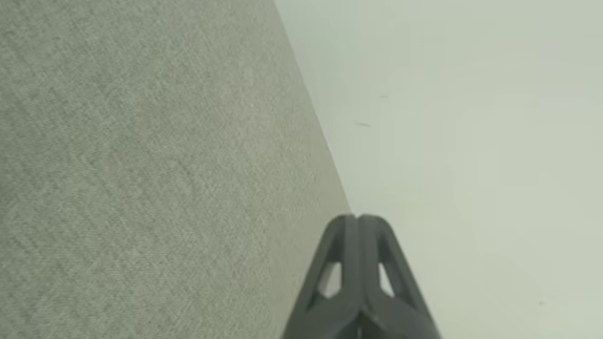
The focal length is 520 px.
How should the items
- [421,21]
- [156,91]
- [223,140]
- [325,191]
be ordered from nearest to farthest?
[156,91] → [223,140] → [325,191] → [421,21]

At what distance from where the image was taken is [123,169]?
199 mm

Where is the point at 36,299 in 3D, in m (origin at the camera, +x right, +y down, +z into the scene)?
(-0.079, 0.039, 0.155)

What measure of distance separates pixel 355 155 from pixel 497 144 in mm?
189

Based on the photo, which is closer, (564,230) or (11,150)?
(11,150)

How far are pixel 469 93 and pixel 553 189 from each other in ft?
0.624

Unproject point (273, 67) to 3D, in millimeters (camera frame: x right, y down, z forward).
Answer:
(-18, -73, 377)

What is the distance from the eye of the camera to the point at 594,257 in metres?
0.728

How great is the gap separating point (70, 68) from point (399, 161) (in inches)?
21.91

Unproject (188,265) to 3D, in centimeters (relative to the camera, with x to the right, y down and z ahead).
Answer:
(-4.8, 4.1, 22.2)

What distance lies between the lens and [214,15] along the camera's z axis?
301 millimetres

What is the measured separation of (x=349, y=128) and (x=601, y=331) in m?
0.557

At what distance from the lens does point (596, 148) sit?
64.4cm

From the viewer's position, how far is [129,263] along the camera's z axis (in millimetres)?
192

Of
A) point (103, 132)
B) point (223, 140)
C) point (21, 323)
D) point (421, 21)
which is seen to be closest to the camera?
point (21, 323)

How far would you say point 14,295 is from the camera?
15.0 centimetres

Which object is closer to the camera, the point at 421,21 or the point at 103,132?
the point at 103,132

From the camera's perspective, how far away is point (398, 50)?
2.046ft

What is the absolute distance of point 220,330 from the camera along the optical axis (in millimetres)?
234

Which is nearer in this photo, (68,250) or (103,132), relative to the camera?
(68,250)

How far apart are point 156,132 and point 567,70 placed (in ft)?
1.804

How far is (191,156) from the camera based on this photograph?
0.796ft

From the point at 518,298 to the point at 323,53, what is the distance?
50.0 centimetres
